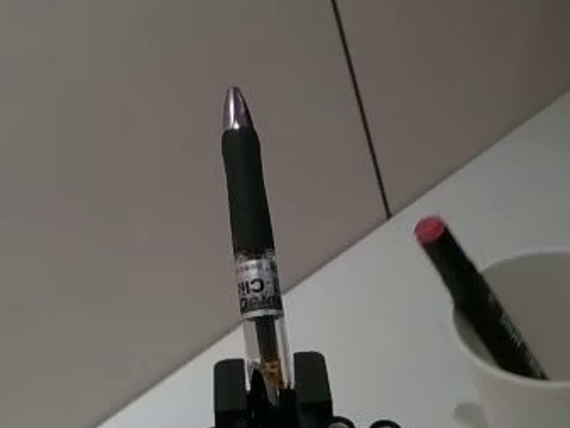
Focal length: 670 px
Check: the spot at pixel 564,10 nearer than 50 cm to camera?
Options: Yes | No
No
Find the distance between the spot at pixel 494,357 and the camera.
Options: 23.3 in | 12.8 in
12.8 in
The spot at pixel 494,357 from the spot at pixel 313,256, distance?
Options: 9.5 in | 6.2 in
9.5 in
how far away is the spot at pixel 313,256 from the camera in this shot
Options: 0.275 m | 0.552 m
0.552 m
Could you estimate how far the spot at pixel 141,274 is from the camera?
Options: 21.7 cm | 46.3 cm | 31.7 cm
46.3 cm
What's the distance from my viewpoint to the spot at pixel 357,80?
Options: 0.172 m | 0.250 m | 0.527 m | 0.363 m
0.527 m
